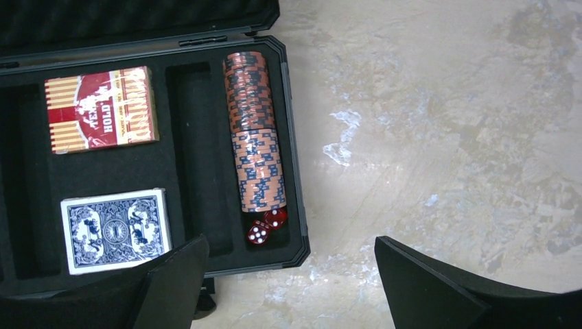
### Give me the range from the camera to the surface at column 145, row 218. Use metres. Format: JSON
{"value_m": 0.254}

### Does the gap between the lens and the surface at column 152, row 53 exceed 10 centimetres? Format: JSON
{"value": true}

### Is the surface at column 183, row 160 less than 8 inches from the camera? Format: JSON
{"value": false}

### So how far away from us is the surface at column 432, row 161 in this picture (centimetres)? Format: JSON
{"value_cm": 31.9}

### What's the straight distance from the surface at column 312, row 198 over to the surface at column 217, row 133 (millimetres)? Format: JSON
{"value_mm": 118}

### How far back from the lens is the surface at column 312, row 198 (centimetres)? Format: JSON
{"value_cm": 31.9}

